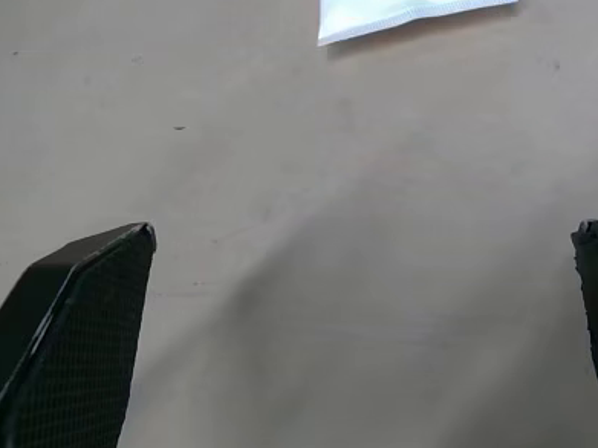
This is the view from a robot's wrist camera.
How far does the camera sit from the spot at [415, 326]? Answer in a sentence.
It's about 12 cm away.
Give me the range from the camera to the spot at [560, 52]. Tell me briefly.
About 15 cm.
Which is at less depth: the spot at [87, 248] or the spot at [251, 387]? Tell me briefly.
Going with the spot at [87, 248].
